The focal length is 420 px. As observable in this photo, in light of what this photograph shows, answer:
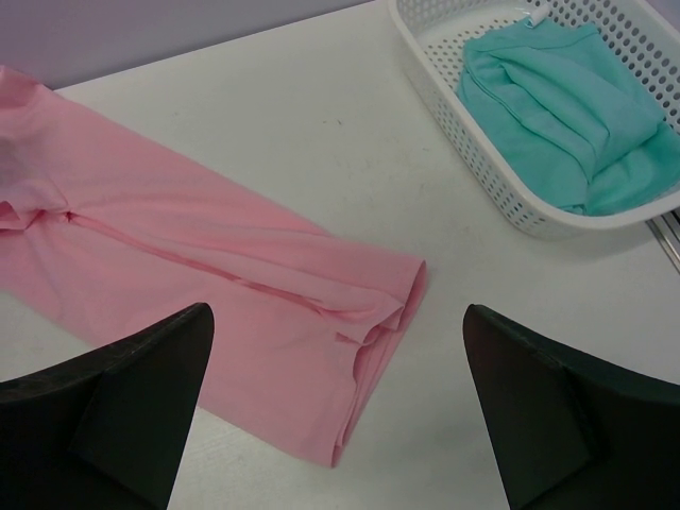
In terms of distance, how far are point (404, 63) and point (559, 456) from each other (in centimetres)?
48.3

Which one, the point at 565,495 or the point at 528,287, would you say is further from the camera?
the point at 528,287

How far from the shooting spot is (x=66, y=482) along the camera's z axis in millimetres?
72

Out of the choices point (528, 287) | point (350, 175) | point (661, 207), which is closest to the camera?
point (661, 207)

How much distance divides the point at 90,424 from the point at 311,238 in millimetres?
351

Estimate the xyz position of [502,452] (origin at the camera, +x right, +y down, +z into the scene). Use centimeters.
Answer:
(4.4, 5.3, 11.2)

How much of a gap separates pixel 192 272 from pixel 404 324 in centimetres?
21.8

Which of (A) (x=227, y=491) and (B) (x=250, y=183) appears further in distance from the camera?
(B) (x=250, y=183)

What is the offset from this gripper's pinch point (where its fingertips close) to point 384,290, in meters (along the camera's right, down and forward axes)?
(0.046, 0.015, 0.238)

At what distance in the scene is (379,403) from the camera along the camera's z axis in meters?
0.375

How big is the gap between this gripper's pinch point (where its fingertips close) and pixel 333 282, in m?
0.252

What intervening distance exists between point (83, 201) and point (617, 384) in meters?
0.516

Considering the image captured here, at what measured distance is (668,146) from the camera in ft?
1.389

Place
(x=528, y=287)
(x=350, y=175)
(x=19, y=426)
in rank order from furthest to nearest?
1. (x=350, y=175)
2. (x=528, y=287)
3. (x=19, y=426)

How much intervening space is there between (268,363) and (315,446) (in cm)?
8.3

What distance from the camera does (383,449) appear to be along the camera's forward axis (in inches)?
14.22

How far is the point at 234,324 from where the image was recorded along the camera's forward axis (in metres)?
0.403

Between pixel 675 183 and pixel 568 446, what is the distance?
18.07 inches

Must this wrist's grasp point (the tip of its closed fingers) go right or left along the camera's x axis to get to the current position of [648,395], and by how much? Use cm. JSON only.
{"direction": "right", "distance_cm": 5.1}

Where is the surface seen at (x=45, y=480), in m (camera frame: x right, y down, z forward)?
(-0.048, 0.037, 0.067)

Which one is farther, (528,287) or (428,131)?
(428,131)

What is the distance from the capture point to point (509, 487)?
107 millimetres

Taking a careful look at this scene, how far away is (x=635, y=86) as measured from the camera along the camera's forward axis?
1.439 feet

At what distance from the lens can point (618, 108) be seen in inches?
16.51

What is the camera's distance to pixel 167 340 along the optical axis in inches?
4.40

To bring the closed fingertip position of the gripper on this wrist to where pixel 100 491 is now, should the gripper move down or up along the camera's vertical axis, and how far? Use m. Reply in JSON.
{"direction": "down", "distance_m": 0.028}

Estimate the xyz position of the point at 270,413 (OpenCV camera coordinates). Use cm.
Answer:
(-6.0, 14.2, 37.0)
